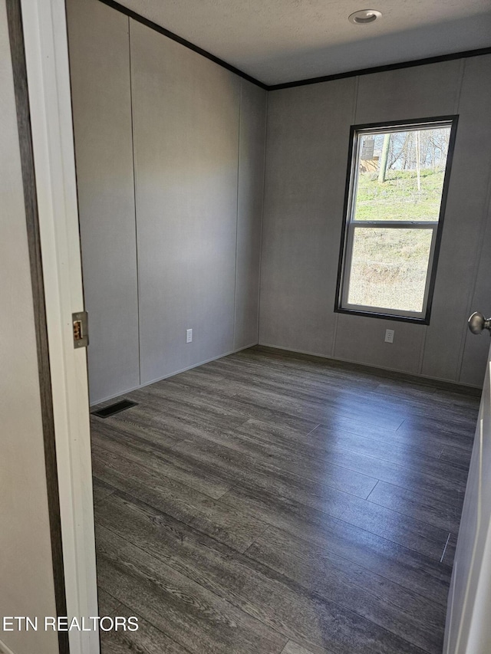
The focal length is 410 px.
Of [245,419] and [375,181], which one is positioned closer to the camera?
[245,419]

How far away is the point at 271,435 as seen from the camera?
8.79 ft

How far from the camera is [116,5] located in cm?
269

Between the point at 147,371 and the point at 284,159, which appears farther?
the point at 284,159

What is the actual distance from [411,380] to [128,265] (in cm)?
270

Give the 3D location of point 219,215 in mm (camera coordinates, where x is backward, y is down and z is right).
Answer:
(-3939, -1076, -247)

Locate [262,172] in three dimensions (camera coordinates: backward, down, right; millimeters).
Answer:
(-4449, -1681, 187)

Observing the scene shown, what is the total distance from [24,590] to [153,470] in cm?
113

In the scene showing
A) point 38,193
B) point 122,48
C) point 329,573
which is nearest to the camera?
point 38,193

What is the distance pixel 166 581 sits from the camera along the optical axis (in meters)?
1.54

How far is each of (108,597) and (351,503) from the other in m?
1.17

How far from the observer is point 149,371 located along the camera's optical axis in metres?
3.48

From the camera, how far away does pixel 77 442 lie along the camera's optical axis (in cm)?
94

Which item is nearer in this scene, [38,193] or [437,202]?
[38,193]

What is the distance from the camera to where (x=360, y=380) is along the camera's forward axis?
148 inches

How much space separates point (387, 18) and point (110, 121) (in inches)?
79.6

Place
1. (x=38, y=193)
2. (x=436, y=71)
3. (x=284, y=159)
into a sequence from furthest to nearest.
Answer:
(x=284, y=159), (x=436, y=71), (x=38, y=193)

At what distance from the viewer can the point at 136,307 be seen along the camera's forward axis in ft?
10.6

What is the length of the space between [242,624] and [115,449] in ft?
4.39

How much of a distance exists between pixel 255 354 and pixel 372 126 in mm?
2497

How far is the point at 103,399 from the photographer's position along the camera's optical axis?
312cm

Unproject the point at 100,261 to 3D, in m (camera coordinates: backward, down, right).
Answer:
(-2.89, -0.46, -1.02)

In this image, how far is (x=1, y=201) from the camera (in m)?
0.84
